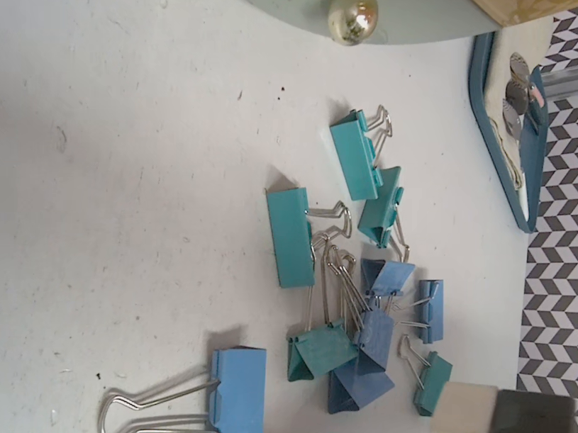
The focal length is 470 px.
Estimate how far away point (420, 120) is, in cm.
42.8
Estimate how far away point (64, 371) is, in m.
0.178
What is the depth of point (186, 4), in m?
0.218
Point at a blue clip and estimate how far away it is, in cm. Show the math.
Position in the image: (237, 363)
Edges: (209, 404), (263, 407)
Size in pixels = √((263 - 209)² + (407 - 404)²) = 54 px
True size ≈ 2.7 cm
Depth = focal length · true size / size in pixels = 470 · 2.7 / 54 = 23.5 cm
